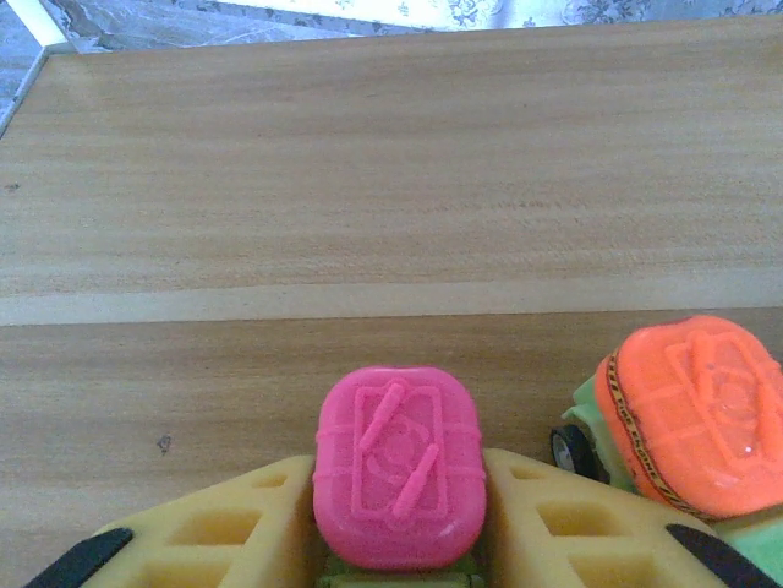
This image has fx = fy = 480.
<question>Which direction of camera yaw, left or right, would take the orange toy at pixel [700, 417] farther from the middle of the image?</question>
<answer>Left.</answer>
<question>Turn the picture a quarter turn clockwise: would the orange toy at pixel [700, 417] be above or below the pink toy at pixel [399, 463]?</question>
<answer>Below.</answer>
